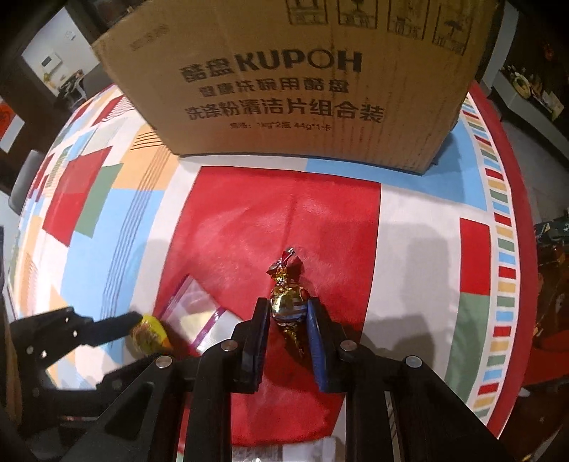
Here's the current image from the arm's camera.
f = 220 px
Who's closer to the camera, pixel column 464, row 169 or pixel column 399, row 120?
Pixel column 399, row 120
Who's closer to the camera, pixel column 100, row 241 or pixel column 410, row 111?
Pixel column 410, row 111
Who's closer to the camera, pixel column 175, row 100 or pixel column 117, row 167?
Pixel column 175, row 100
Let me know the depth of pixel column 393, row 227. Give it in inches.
5.7 inches
